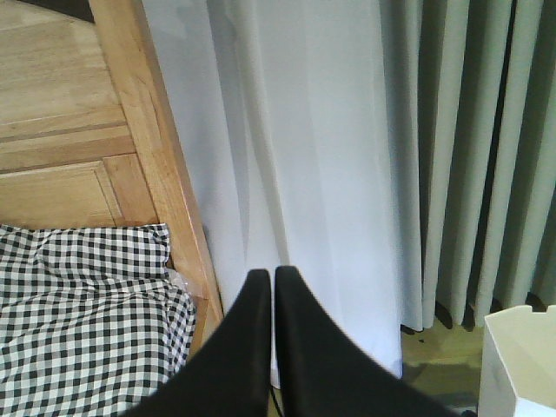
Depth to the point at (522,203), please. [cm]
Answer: ~108.1 centimeters
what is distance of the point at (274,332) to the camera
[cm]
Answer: ~8.6 centimeters
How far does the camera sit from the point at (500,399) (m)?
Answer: ~0.668 meters
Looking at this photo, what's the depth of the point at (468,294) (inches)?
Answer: ~50.2 inches
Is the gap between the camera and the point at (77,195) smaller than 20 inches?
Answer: no
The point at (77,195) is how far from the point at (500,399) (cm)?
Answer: ~78.8 centimeters
